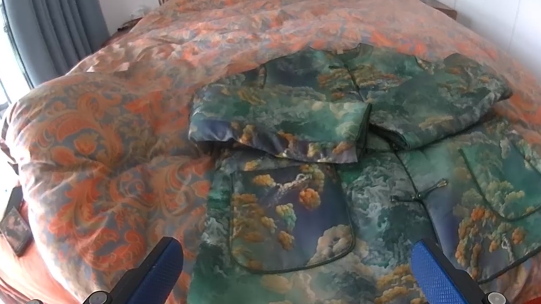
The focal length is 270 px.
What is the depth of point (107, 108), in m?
0.406
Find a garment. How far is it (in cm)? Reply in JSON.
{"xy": [306, 244], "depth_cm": 28.9}
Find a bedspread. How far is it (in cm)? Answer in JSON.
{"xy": [114, 175], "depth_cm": 35.8}
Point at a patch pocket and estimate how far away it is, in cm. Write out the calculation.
Position in the image: (291, 221)
Endpoints: (231, 225), (348, 212)
Span in the image = √((348 − 231)² + (225 − 212)²) = 118 px
Real span ≈ 13.8 cm
Distance = focal length × real span ÷ span in the image = 270 × 13.8 ÷ 118 = 31.6 cm
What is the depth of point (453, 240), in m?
0.269
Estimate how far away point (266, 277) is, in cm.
26.5
